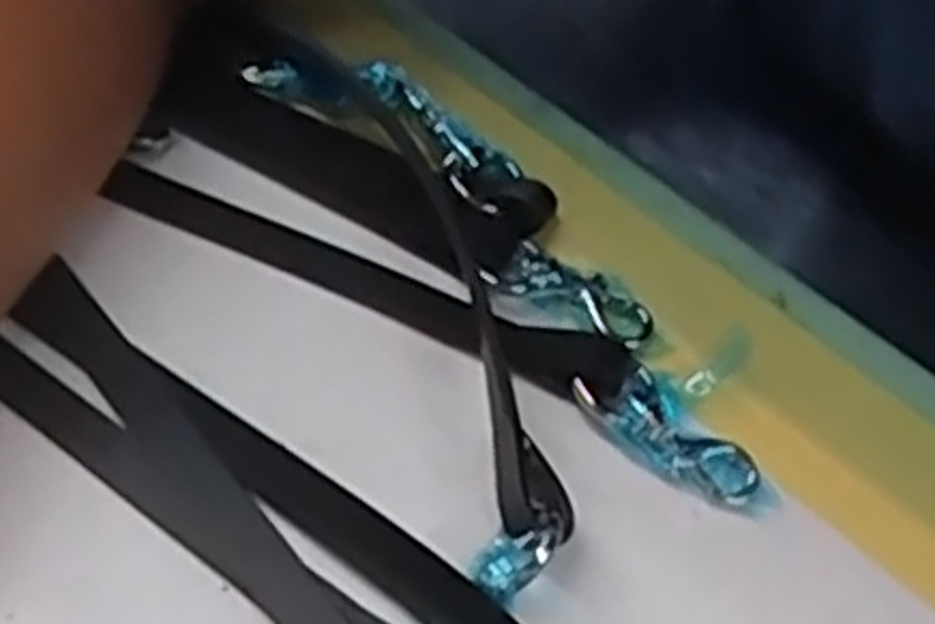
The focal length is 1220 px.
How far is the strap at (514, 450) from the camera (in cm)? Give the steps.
Endpoints: (364, 78), (511, 602)
Real size ~ 13.6 cm
Size in the image = sqrt((511 - 364)**2 + (602 - 78)**2) = 544 px
Depth = focal length * real size / size in the image = 1220 * 13.6 / 544 = 30.5 cm
